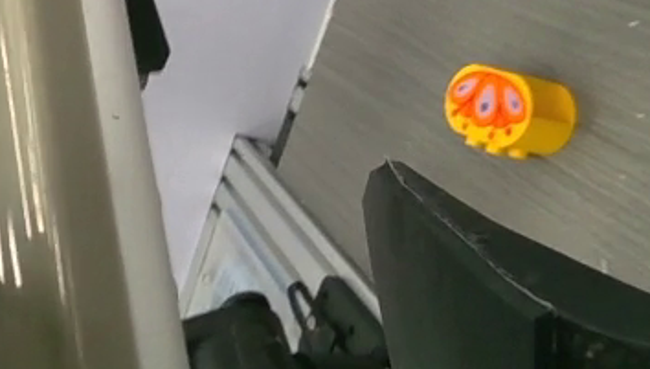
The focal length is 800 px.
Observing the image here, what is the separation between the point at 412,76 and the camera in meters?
0.542

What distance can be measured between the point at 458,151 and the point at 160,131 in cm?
32.3

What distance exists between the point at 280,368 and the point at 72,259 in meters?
0.366

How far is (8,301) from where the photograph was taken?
0.297ft

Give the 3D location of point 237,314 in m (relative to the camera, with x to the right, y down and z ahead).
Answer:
(-0.051, 0.072, 0.456)

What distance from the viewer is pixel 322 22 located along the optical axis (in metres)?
0.662

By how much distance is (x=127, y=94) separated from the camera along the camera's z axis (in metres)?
0.091

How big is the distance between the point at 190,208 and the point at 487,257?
2.276 feet

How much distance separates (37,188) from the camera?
86 mm

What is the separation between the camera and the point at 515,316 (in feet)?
0.289

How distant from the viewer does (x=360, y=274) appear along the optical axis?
57.0 cm

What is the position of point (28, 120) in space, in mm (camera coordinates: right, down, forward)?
(-34, -7, 88)

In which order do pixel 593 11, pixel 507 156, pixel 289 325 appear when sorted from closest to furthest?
pixel 593 11
pixel 507 156
pixel 289 325

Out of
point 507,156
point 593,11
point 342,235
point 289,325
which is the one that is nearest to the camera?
point 593,11

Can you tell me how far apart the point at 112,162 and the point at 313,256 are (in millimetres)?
535

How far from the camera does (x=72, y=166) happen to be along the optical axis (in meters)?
0.086

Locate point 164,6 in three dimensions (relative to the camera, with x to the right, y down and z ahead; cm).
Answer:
(-13.9, -15.4, 66.5)

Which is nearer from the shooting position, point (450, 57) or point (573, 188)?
point (573, 188)

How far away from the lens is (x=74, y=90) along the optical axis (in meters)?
0.088

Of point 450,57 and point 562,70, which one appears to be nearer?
point 562,70

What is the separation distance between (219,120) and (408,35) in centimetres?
25.1

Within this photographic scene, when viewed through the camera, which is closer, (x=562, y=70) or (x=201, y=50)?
(x=562, y=70)

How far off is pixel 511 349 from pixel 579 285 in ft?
0.035
